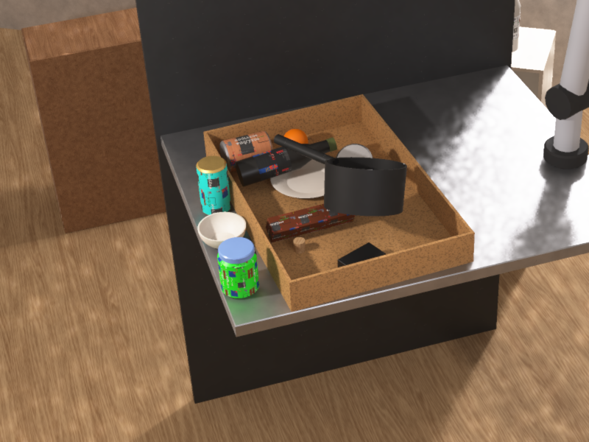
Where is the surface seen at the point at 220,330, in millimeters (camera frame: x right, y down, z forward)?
(-205, 303, 3407)

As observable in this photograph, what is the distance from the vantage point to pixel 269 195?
276.2 cm

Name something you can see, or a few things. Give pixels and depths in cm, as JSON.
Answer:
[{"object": "can", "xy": [244, 147], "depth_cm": 280.7}, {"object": "jar", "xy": [238, 267], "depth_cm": 243.0}]

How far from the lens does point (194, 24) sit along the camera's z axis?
2.85 meters

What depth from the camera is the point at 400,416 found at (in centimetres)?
345.3

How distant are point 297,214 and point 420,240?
10.53 inches

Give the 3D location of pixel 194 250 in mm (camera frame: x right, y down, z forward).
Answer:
(-262, 78, 3225)

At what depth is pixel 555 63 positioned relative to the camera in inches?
186.92

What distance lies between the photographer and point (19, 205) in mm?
4386

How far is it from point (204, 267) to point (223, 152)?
52.8 centimetres

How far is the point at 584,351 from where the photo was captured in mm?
3624

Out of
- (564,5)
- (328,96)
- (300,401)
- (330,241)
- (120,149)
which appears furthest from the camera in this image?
(564,5)

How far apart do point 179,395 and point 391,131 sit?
1.18 meters

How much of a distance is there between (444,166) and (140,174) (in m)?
1.61

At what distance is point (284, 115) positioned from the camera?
2.90 meters

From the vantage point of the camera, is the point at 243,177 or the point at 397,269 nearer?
the point at 397,269

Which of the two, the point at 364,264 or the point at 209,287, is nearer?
the point at 364,264

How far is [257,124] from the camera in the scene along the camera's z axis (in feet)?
9.48
